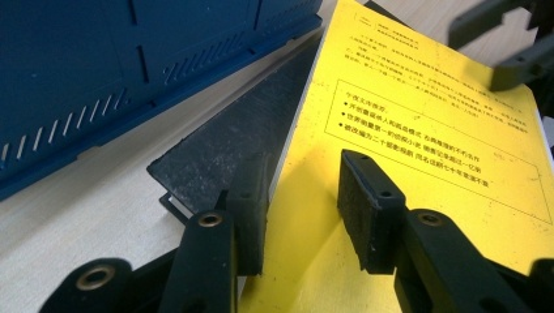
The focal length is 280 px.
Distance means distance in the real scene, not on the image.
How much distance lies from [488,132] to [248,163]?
0.136 meters

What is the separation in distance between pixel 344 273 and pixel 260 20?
0.166 metres

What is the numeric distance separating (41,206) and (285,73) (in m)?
0.136

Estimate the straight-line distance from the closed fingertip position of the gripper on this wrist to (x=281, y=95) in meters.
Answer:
0.053

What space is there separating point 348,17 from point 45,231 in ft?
0.628

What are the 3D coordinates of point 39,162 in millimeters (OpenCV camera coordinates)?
(-112, 3, 132)

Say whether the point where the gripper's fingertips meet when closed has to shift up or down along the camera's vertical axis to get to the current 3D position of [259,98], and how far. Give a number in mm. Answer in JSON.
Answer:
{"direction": "up", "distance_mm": 37}

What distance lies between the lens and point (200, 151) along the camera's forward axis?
12.2cm

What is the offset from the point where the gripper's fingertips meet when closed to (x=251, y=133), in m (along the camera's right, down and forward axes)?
(-0.022, -0.018, 0.020)

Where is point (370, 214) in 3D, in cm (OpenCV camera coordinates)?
(2.3, 1.5, 7.1)

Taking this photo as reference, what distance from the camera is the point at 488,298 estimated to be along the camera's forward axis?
0.152 ft

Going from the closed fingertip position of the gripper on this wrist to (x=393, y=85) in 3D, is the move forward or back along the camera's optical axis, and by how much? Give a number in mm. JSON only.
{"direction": "forward", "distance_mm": 32}

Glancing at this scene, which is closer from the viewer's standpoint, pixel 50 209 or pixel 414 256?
pixel 414 256

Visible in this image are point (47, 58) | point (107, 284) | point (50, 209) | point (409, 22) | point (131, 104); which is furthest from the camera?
point (409, 22)

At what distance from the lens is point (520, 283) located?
58mm

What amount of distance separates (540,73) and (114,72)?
0.734 ft

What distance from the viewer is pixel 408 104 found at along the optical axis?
0.459ft

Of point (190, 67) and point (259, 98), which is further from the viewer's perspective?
point (190, 67)

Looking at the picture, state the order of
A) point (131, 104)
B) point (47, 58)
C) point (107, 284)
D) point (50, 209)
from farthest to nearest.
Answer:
point (131, 104) > point (50, 209) > point (47, 58) > point (107, 284)

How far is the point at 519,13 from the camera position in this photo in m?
0.374

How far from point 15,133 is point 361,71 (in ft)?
0.508

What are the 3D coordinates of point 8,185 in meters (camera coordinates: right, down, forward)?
(-0.119, 0.013, 0.125)

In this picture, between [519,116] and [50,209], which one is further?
[519,116]

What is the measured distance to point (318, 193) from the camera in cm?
9.5

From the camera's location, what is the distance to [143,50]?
13.2cm

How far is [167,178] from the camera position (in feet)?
0.371

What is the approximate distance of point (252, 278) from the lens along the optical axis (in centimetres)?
7.8
